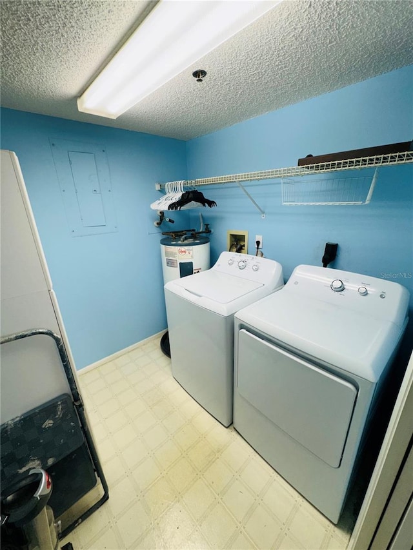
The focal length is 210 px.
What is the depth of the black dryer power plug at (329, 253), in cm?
151.9
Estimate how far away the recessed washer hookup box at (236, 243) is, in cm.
217.6
